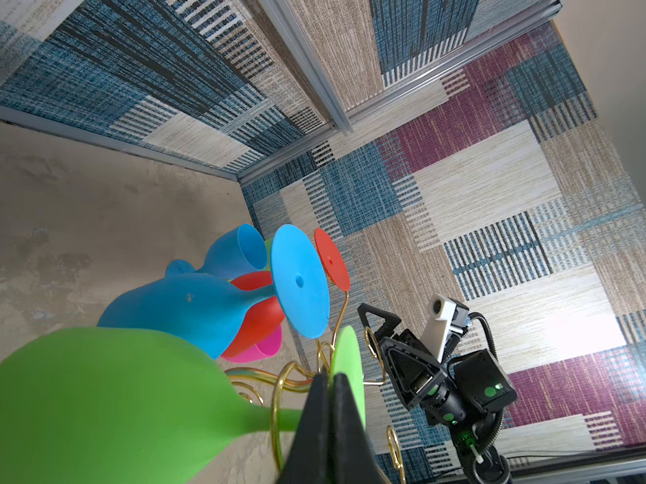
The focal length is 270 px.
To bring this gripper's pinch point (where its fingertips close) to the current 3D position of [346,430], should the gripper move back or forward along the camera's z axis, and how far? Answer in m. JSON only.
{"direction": "back", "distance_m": 0.027}

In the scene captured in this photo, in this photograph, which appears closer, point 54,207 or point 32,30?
point 32,30

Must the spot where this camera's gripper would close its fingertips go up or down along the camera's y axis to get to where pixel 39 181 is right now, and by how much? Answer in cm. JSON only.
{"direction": "up", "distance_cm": 12.5}

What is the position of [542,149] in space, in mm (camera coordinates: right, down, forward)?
(550, -218, 654)

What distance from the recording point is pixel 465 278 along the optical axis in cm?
72.6

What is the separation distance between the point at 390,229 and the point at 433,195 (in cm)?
14.8

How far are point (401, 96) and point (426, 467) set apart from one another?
1.004m

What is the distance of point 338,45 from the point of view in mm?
521

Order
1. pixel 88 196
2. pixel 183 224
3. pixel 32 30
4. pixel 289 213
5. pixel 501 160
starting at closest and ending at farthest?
pixel 32 30
pixel 88 196
pixel 183 224
pixel 501 160
pixel 289 213

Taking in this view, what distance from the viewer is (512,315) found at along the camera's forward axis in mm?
697

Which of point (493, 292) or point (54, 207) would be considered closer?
point (54, 207)

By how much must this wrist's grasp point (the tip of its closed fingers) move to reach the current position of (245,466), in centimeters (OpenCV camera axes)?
(-14.6, 34.2, 42.7)

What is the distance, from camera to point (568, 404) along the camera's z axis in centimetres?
67.6

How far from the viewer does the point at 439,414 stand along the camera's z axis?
0.411 m

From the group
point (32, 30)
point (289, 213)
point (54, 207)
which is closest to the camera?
point (32, 30)

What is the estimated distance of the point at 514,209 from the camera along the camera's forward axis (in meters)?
0.678

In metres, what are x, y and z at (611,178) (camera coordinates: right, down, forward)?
(0.680, -0.139, 0.611)

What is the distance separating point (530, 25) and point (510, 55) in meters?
0.069

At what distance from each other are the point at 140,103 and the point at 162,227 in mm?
210

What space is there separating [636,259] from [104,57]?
1097 millimetres

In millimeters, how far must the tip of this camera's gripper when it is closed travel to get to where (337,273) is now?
213

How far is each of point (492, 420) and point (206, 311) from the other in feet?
1.461

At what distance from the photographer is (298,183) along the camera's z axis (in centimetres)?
87.0

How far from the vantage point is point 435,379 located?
1.120ft

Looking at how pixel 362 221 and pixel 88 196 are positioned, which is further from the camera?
pixel 362 221

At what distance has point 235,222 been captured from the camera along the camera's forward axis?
0.772 metres

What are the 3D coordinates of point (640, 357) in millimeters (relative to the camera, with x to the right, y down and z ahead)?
(748, 254, 622)
